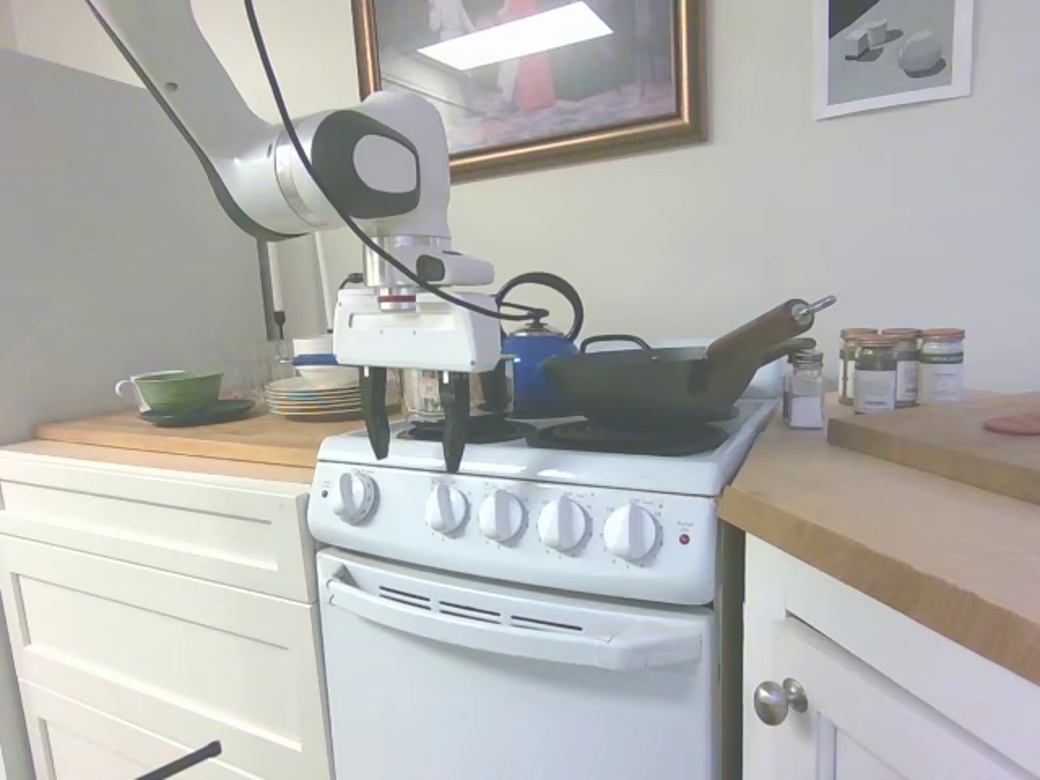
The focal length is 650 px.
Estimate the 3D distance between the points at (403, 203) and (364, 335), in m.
0.16
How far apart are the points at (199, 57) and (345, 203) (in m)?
0.17
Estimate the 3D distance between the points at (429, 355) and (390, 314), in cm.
6.6
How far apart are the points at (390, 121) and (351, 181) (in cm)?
8.8
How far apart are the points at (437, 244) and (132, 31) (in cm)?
27.5
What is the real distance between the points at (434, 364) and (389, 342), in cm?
6.2
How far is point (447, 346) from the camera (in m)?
0.59
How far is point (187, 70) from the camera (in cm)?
51.1
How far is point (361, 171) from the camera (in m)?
0.51
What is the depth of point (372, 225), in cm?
59.0
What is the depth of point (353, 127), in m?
0.51
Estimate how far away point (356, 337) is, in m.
0.66
